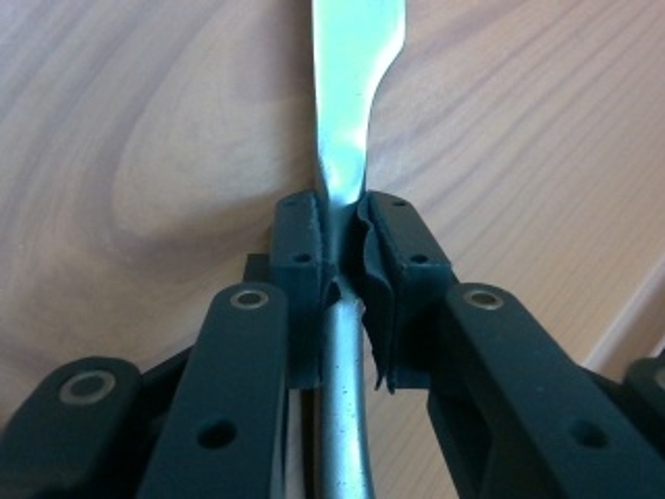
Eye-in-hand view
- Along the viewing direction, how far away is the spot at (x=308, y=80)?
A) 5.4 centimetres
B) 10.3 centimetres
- B
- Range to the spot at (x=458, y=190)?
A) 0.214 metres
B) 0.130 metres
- B
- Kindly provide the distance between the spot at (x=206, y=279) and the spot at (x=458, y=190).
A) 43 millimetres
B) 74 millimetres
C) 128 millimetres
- B
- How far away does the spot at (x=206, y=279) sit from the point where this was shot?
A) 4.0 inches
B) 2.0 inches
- A
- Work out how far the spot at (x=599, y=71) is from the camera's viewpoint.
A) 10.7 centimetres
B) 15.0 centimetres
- B
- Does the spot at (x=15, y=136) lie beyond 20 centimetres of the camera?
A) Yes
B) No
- B
